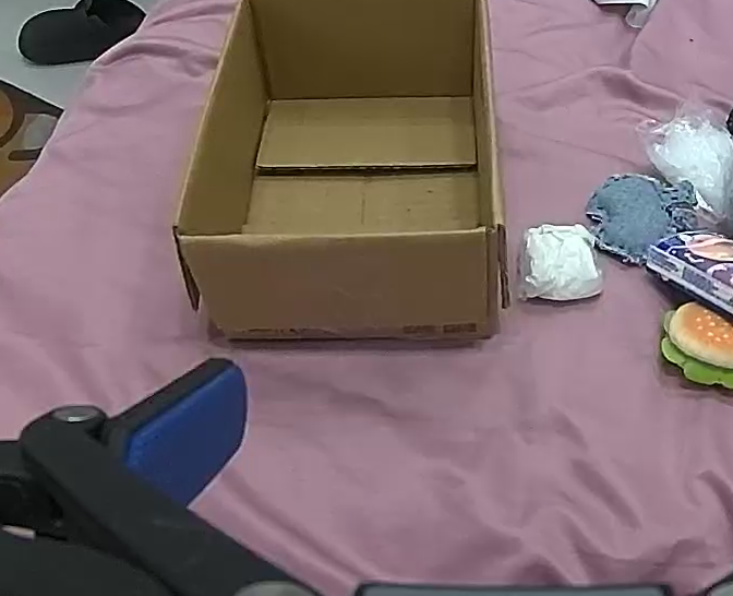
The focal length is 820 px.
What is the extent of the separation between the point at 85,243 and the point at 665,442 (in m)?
0.347

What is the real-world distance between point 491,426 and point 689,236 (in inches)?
6.02

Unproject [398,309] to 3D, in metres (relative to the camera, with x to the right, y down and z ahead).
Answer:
(0.016, 0.006, 0.402)

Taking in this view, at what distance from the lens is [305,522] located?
1.257ft

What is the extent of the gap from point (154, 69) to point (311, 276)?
26.9 centimetres

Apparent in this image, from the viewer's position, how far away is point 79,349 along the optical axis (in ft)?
1.433

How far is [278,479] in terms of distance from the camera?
39.5cm

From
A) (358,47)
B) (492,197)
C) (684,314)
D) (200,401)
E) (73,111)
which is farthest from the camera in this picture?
(73,111)

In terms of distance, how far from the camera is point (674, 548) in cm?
35.2

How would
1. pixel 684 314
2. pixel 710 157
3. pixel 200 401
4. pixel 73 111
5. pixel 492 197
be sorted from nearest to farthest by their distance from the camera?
pixel 200 401
pixel 492 197
pixel 684 314
pixel 710 157
pixel 73 111

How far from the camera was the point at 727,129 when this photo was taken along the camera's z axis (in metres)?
0.509

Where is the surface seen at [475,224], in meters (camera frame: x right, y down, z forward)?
(0.063, -0.043, 0.473)

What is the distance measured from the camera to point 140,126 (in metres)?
0.529

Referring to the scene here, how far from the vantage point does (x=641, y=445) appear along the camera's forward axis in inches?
15.18

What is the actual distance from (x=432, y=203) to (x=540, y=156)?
8.0 cm

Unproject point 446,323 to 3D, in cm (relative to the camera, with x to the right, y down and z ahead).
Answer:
(4.0, 1.3, 41.1)

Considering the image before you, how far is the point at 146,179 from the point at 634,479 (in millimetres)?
338

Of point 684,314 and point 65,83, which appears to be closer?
point 684,314

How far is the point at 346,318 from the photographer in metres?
0.411

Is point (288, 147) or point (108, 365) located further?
point (288, 147)

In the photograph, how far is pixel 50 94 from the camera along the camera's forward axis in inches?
48.21

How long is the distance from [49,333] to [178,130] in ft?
0.545
